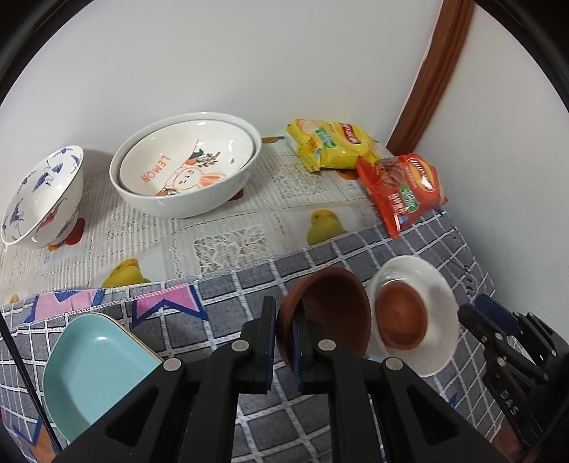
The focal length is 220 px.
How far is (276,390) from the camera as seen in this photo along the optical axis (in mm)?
168

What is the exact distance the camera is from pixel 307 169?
340mm

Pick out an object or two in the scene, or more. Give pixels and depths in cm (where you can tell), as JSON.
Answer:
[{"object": "teal dish", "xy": [96, 374]}, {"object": "blue-patterned bowl", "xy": [43, 192]}, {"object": "small brown clay bowl", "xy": [329, 303], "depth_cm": 14.0}, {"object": "plate", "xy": [434, 285], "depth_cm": 19.8}, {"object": "large white bowl", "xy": [185, 199], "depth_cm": 19.1}]

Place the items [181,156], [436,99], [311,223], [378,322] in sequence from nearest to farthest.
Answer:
[378,322]
[311,223]
[181,156]
[436,99]

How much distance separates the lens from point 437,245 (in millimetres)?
298

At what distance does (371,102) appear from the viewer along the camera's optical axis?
391mm

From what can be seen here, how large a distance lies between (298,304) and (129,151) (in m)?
0.295

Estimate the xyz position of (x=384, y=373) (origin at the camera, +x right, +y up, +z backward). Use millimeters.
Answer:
(36, -43, -61)

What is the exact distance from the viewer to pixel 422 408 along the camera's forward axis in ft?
0.149

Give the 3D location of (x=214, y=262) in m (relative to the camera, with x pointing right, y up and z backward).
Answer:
(-0.070, -0.015, -0.224)

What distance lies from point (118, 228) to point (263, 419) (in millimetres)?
275

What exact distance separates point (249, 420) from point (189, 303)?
12.5 centimetres

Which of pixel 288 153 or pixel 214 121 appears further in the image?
pixel 288 153

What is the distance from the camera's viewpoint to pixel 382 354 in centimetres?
15.2

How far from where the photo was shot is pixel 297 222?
26.8 centimetres

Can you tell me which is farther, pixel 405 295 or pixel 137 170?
pixel 137 170

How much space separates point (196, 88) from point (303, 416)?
1.429 ft

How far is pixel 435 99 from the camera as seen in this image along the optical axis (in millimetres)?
348
